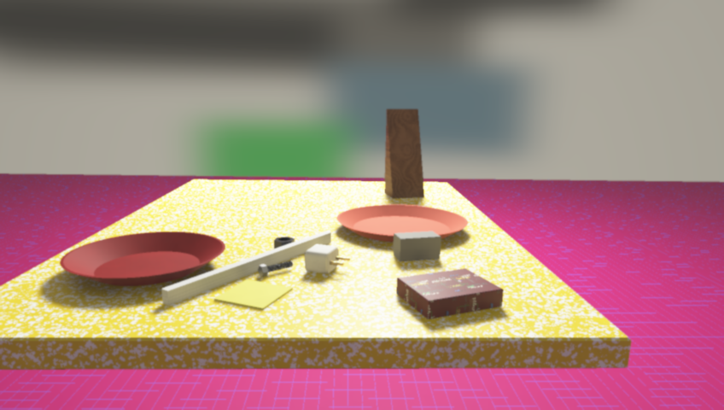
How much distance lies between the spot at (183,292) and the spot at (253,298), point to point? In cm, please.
7 cm

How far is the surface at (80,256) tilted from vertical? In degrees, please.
56°

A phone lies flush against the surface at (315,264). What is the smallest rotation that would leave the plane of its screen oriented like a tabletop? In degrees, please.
89°

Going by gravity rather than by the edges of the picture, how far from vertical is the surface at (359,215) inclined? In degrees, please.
58°

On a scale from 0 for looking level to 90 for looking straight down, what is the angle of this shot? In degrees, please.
12°

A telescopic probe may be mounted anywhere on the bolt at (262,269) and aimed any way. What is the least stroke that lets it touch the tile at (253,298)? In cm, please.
2 cm

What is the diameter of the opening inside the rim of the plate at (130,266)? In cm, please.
17 cm

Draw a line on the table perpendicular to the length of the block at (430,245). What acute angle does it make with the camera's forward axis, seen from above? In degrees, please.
15°

